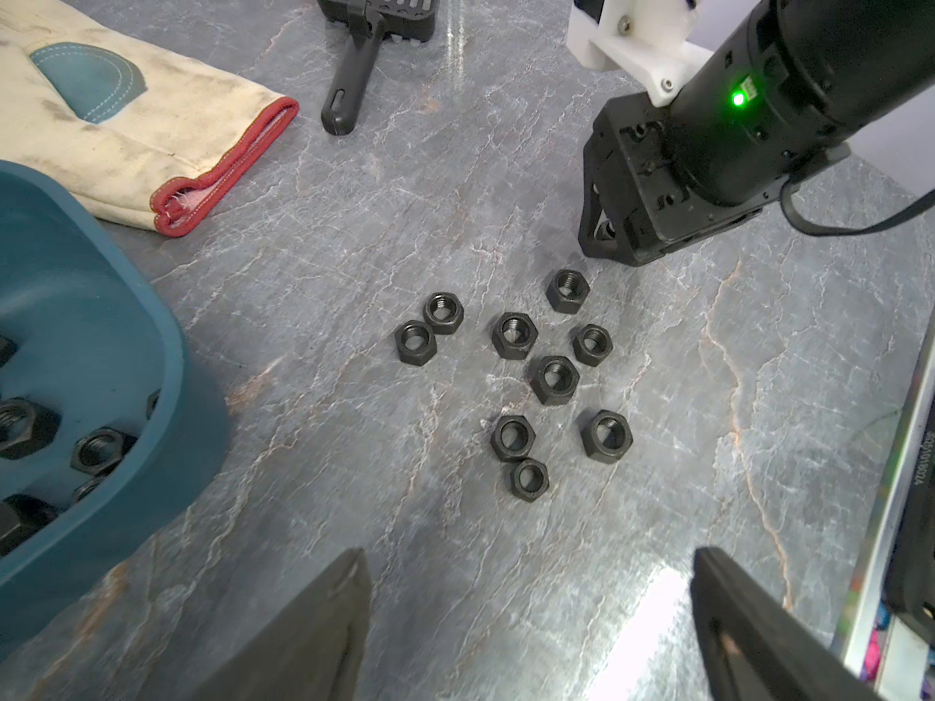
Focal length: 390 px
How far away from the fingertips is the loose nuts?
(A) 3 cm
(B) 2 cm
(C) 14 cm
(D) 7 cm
C
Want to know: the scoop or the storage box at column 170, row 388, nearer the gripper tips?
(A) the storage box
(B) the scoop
A
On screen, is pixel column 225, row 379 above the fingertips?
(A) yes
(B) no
A
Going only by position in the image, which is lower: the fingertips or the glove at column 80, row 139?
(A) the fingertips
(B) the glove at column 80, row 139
A
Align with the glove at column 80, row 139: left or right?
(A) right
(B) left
B
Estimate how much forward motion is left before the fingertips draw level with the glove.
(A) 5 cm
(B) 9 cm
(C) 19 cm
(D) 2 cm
C
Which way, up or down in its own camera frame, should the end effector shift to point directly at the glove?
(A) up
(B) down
A
